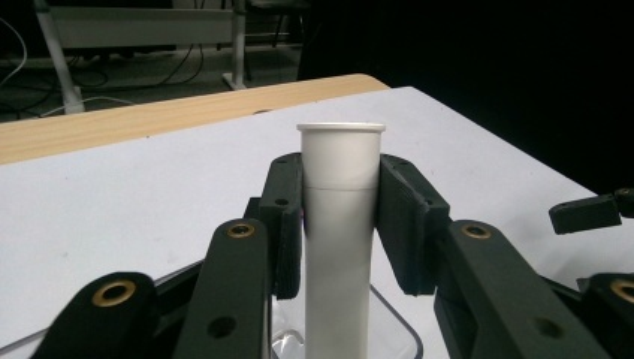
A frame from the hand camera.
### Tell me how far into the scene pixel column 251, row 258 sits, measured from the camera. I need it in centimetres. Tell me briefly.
Around 6.5 centimetres.

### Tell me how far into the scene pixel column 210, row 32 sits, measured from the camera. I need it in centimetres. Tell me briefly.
Around 155.2 centimetres.

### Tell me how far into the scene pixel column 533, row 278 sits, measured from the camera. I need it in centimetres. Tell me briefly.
Around 6.0 centimetres.

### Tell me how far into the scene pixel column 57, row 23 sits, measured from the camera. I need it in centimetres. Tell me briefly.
Around 124.2 centimetres.

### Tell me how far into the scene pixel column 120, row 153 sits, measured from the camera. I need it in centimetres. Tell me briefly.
Around 28.4 centimetres.

